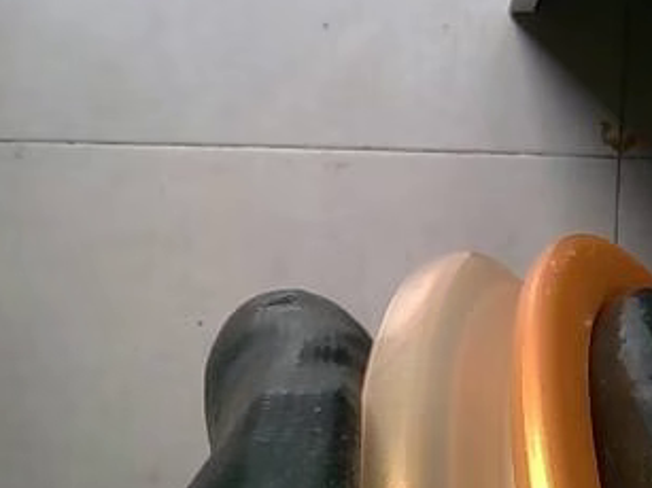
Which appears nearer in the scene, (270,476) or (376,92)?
(270,476)

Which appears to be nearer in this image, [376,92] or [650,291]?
[650,291]

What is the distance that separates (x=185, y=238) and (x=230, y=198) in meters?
0.047

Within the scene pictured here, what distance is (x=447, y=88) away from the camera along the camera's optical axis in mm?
653

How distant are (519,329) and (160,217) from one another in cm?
61.8

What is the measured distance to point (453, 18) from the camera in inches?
25.68

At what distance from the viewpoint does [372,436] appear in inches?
3.17

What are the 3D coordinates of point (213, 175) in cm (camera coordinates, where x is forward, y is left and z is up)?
(67.9, 8.5, 5.2)

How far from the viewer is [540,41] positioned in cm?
64.1

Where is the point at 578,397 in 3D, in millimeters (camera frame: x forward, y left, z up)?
(76, -23, -14)

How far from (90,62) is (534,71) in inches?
13.36

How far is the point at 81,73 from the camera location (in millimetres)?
697

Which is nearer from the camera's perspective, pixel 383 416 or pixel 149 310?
pixel 383 416

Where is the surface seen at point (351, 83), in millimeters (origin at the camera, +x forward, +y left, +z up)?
(664, -21, 120)

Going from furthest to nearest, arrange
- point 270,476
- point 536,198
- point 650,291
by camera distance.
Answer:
point 536,198 → point 650,291 → point 270,476

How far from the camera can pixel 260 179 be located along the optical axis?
67.4 cm

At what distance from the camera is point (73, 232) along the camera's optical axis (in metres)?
0.697

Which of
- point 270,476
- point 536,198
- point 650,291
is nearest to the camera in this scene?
point 270,476

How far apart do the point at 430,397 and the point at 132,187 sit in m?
0.630

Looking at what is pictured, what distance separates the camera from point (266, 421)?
0.074 metres

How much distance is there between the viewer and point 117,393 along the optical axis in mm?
688

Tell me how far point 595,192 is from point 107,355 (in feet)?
1.302

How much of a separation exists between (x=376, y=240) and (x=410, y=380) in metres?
0.576
